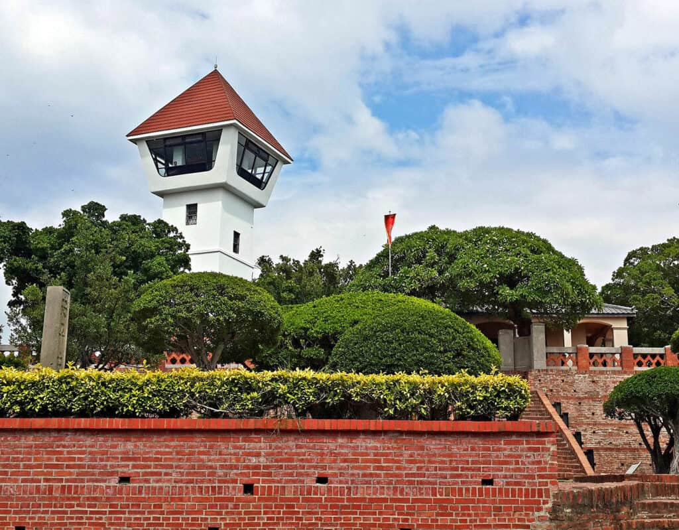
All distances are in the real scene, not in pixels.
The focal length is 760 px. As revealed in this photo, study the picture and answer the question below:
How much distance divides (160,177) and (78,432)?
30.4m

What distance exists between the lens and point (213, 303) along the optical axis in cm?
1376

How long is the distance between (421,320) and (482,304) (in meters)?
13.3

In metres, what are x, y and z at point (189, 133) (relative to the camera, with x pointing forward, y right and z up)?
(36.69, -7.22, 6.34)

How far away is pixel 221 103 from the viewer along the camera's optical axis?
37.3m

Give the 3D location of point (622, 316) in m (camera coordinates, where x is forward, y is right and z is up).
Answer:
(30.98, 11.56, -2.11)

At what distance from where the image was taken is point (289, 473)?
8.69 metres

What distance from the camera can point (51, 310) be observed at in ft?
36.2

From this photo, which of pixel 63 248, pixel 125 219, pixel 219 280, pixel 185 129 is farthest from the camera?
pixel 185 129

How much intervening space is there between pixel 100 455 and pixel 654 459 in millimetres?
12323

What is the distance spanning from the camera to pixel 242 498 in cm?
862

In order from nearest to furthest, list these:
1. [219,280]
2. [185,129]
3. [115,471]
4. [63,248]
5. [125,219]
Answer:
[115,471] < [219,280] < [63,248] < [125,219] < [185,129]

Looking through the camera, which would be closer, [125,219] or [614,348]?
[614,348]

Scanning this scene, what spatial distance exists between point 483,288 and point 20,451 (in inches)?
691

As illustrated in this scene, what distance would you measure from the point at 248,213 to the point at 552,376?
2225 cm

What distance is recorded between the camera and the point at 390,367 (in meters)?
11.0

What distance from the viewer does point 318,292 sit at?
97.5 ft

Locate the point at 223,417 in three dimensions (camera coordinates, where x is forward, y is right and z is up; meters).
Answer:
(9.10, -1.39, -1.83)

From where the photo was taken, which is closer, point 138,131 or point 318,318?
point 318,318

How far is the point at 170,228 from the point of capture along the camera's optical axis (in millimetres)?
28391

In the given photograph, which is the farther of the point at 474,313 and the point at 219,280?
the point at 474,313

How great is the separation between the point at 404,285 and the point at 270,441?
54.5ft

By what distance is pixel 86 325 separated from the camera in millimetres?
16172
